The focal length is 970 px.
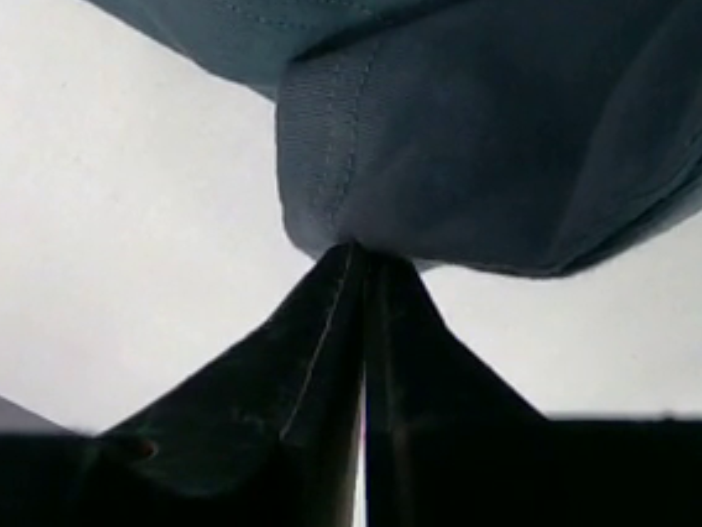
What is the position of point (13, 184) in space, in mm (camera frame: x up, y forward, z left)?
(19, 228, 78)

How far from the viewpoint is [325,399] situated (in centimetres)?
9.1

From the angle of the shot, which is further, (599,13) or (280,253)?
(280,253)

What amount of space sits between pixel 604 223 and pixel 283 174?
0.223 feet

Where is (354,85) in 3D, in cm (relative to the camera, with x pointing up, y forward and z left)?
(2.9, 15.5, -0.1)

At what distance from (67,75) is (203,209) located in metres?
0.041

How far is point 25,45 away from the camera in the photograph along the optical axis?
0.614 feet

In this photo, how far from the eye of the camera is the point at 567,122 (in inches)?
5.51

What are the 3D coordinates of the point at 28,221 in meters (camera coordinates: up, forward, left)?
(0.011, 0.239, 0.078)

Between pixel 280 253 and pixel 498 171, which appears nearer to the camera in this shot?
pixel 498 171

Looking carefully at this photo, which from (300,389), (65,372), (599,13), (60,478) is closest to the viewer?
(60,478)

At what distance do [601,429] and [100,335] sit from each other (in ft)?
0.829

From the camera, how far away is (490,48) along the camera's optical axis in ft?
0.463

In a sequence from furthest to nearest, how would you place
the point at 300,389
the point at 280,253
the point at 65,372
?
the point at 65,372
the point at 280,253
the point at 300,389

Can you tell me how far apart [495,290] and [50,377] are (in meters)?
0.163

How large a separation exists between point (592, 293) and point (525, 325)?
0.068ft

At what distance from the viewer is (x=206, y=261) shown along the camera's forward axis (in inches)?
9.01

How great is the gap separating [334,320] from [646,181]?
5.1 centimetres

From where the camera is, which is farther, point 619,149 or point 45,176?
point 45,176

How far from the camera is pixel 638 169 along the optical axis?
0.133 m

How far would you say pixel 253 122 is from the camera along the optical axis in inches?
7.31

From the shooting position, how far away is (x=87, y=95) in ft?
0.635

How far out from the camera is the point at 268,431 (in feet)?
0.268
